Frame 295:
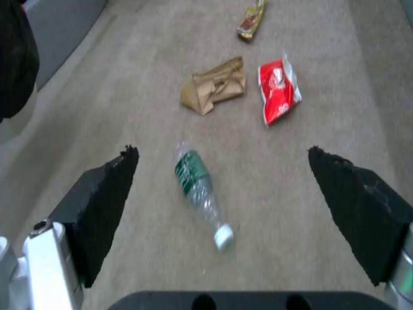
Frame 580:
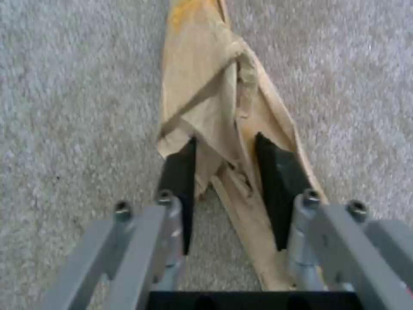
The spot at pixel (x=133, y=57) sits 130 mm from the camera.
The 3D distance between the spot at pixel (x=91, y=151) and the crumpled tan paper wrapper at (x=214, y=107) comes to 74 mm.
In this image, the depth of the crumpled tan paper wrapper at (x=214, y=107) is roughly 120 mm.
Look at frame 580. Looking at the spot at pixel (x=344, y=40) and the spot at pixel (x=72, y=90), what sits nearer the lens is the spot at pixel (x=72, y=90).
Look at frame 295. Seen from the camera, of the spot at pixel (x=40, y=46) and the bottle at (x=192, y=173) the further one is the spot at pixel (x=40, y=46).
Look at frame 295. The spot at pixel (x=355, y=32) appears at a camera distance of 572 mm.
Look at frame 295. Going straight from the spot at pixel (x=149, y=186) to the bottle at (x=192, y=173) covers 141 mm.
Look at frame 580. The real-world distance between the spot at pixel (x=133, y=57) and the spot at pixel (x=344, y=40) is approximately 164 mm.
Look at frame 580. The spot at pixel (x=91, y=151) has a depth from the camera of 121 mm.
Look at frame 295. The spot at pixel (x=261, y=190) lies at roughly 416 mm from the camera.
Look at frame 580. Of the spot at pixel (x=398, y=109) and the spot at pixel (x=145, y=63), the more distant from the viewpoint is the spot at pixel (x=398, y=109).
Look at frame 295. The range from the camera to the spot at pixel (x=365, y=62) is 514 mm.
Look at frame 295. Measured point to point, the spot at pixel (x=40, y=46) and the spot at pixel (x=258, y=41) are 826 mm apart.
